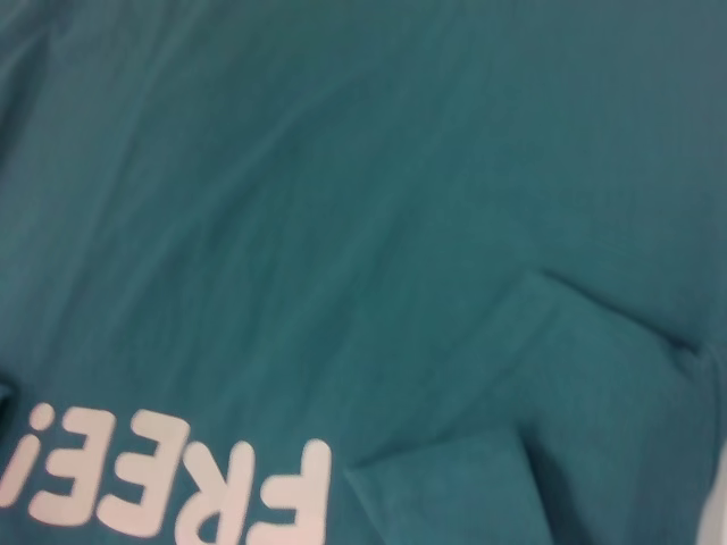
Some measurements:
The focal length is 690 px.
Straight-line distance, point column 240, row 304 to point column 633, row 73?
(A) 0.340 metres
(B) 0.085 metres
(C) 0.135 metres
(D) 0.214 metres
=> (D) 0.214 metres
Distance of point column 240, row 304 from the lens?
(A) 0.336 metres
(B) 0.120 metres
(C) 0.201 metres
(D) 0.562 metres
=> (A) 0.336 metres
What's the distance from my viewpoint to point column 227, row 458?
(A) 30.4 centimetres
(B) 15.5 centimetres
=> (A) 30.4 centimetres
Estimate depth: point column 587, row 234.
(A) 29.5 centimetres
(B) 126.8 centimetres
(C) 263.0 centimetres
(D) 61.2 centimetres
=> (A) 29.5 centimetres
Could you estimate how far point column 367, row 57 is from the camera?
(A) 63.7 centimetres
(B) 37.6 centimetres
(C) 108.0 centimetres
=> (B) 37.6 centimetres
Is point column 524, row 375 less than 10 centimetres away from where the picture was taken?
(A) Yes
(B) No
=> (B) No
